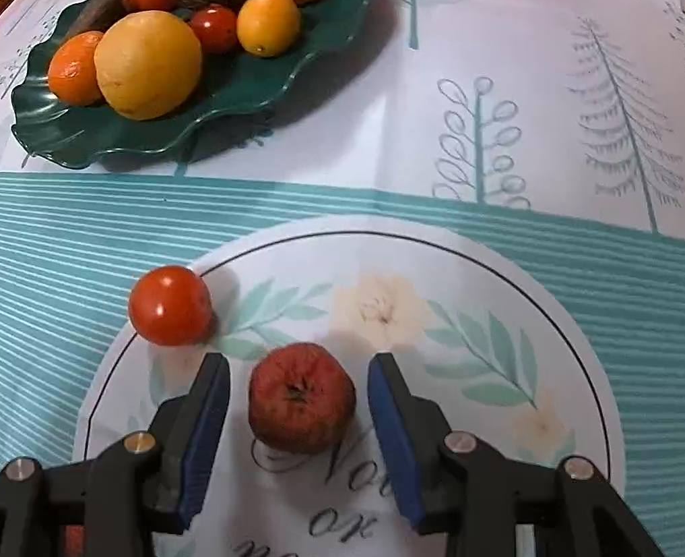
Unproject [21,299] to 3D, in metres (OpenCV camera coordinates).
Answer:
(-0.156, 0.013, 0.156)

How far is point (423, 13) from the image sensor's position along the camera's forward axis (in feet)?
0.62

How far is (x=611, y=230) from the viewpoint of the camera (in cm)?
13.7

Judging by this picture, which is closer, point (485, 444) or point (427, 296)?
point (485, 444)

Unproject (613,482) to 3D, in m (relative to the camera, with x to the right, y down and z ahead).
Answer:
(0.095, 0.070, 0.106)

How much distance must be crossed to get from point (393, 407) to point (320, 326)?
50 millimetres

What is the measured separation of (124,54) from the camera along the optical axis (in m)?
0.14

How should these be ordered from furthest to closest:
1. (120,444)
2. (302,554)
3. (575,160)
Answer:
(575,160), (302,554), (120,444)

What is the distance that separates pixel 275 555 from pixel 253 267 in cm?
10.3

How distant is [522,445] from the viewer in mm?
117

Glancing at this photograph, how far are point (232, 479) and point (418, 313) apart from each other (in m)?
0.08

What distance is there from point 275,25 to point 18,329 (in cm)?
19.0

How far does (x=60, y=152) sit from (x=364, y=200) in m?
0.14

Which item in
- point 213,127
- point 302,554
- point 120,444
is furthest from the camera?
point 213,127

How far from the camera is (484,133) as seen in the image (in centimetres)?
15.8

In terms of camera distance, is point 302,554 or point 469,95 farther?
point 469,95

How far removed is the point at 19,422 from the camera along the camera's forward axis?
5.30 inches

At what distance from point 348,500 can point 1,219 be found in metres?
0.23

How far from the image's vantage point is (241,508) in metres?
0.12

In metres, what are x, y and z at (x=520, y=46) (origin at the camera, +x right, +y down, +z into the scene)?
(0.096, -0.117, 0.175)

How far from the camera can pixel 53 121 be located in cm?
18.0

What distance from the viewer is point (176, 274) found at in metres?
0.13

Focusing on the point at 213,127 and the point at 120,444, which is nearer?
the point at 120,444
